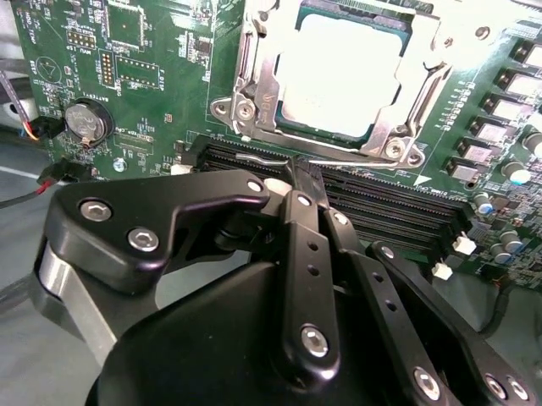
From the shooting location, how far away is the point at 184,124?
0.165m

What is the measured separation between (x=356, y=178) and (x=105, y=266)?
12.7 centimetres

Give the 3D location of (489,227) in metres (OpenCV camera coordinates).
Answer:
(0.111, 0.013, 0.168)

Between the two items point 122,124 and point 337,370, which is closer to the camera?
point 337,370

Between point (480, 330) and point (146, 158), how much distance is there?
197 mm

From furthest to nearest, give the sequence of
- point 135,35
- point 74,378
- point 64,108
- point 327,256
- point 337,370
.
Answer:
point 64,108, point 135,35, point 74,378, point 327,256, point 337,370

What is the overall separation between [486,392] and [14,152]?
0.250 m

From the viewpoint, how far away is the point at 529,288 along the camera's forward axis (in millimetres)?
198

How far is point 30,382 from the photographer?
0.114 metres

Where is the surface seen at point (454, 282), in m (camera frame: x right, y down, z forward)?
(0.106, 0.047, 0.192)

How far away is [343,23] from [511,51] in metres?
0.066

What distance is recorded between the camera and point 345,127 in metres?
0.145

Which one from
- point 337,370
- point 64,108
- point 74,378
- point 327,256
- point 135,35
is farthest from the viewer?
point 64,108

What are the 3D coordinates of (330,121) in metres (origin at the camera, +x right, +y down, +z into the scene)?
(0.026, -0.034, 0.145)

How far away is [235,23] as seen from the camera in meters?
0.135

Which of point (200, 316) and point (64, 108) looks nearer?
point (200, 316)

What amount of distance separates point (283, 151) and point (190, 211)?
83 mm

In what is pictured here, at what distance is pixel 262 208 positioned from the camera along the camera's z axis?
0.115m

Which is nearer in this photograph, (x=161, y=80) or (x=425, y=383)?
(x=425, y=383)

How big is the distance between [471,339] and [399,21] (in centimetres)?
10.8

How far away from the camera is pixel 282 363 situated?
0.062 m

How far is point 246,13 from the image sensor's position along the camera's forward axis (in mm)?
128

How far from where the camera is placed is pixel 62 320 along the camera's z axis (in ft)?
0.253
